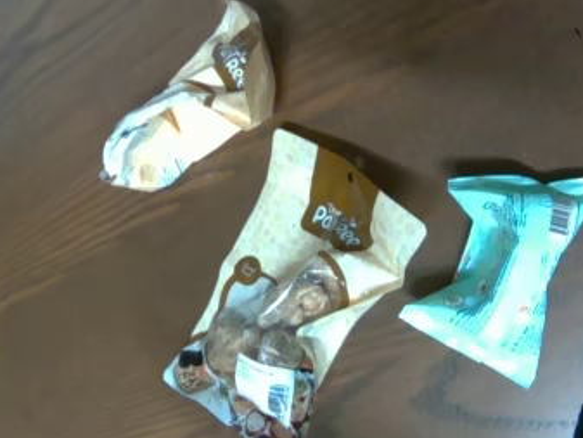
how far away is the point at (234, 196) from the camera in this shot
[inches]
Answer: It's roughly 18.2 in from the lens.
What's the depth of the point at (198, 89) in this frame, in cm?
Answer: Its depth is about 42.2 cm.
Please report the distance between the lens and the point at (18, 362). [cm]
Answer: 56.6 cm, roughly.
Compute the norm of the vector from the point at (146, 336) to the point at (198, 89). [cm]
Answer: About 22.5 cm.
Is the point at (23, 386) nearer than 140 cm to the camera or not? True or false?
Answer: True
